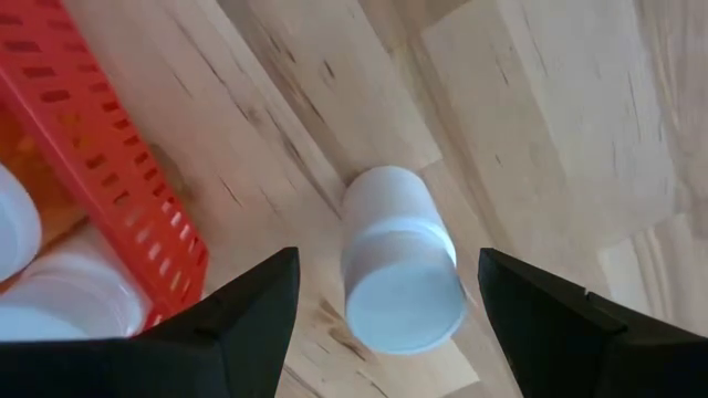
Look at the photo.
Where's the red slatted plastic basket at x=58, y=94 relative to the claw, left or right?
To bring the tool in line with the red slatted plastic basket at x=58, y=94, nudge it left.

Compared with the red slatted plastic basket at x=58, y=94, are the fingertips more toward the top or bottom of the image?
The fingertips are nearer the bottom of the image than the red slatted plastic basket at x=58, y=94.

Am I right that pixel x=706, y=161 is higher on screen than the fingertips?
Yes.

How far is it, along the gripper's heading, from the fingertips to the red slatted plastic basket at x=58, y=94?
Measured along the approach axis, the fingertips are short of the red slatted plastic basket at x=58, y=94 by 12 mm.

